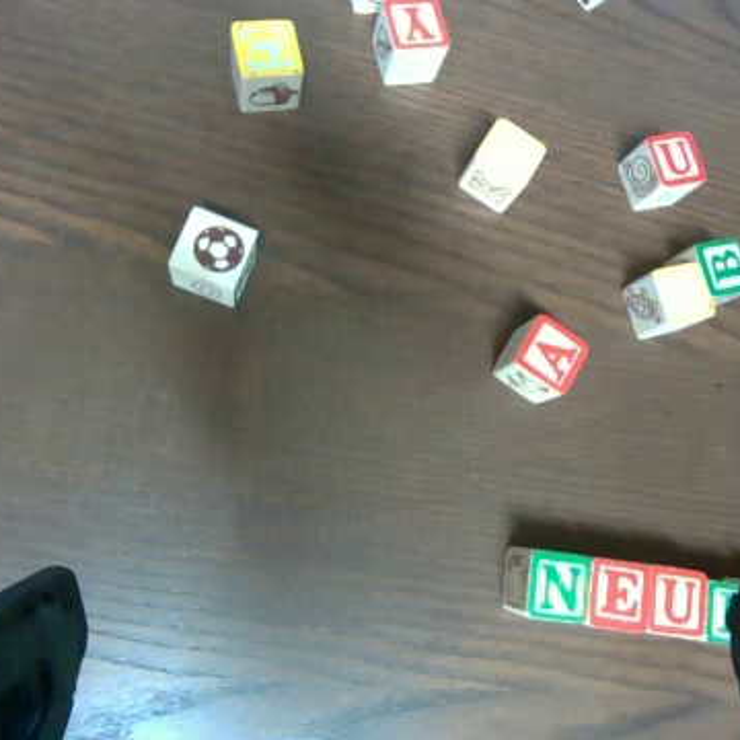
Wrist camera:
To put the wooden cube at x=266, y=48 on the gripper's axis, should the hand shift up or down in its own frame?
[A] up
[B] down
A

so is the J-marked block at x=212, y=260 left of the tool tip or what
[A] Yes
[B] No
A

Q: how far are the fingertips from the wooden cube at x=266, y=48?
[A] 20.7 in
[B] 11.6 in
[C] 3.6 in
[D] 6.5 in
B

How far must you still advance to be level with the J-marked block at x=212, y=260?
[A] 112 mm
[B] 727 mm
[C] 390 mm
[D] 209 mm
D

